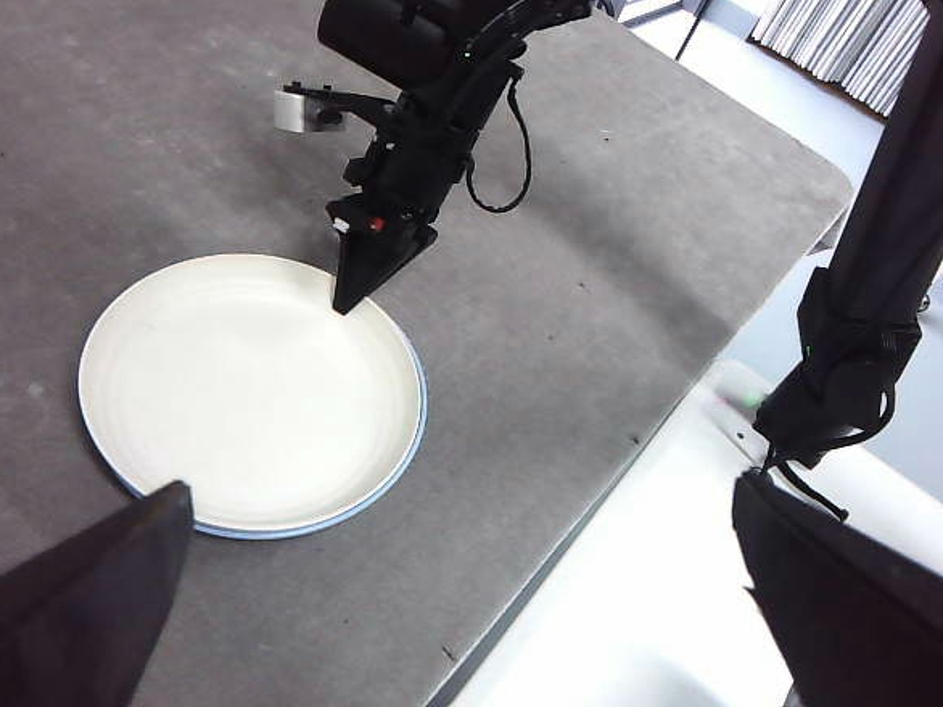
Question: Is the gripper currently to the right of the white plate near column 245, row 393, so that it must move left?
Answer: Yes

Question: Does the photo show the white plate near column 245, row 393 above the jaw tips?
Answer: Yes

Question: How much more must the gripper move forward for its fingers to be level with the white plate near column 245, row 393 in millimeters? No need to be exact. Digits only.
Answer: 325

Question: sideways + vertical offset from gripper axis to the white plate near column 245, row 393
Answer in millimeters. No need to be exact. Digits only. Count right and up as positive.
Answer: [-145, -140]

